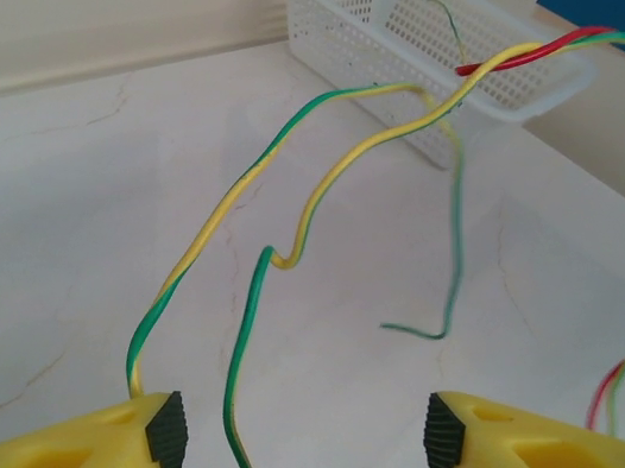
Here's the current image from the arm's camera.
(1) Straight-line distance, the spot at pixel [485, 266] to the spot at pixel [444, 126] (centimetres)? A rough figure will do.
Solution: approximately 15 centimetres
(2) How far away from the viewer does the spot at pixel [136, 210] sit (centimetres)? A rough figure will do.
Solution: approximately 38 centimetres
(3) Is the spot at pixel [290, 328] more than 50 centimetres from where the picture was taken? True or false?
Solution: false
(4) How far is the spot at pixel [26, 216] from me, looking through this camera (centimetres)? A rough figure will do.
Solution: approximately 35 centimetres
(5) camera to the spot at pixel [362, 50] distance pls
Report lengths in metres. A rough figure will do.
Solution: approximately 0.51 metres
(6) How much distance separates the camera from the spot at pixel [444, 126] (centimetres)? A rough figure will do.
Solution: approximately 49 centimetres
